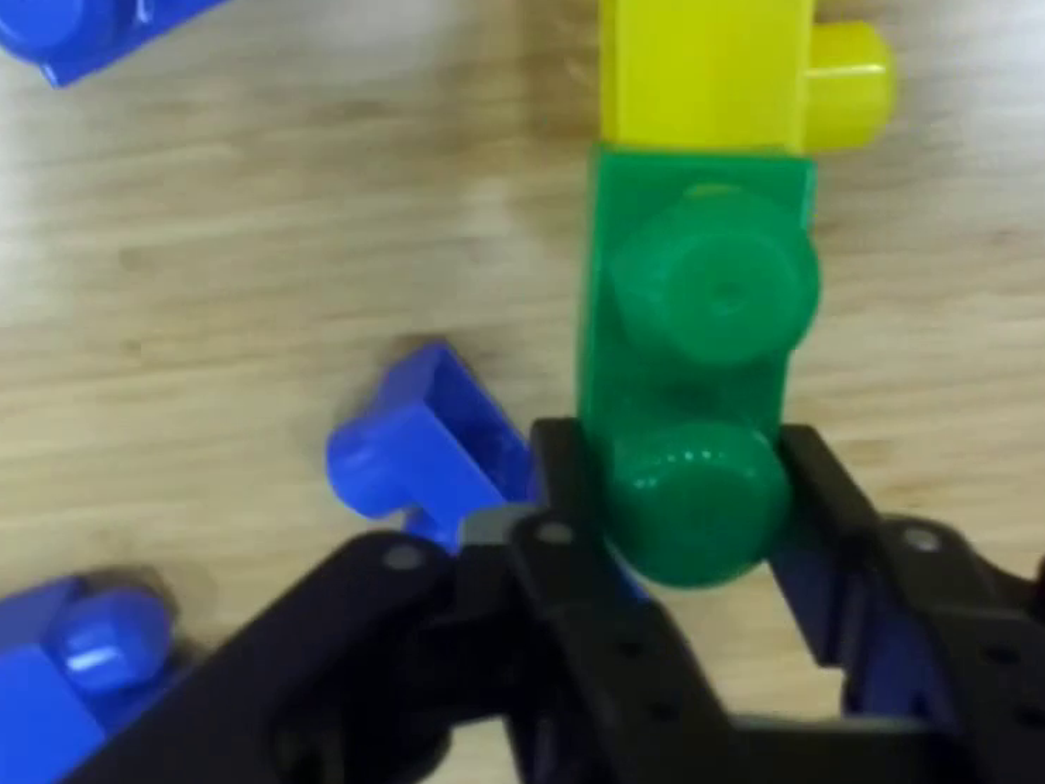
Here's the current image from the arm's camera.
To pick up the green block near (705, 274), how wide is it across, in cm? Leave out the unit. 3.1
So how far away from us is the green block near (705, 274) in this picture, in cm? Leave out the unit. 14.5
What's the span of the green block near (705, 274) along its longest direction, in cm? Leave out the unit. 6.4
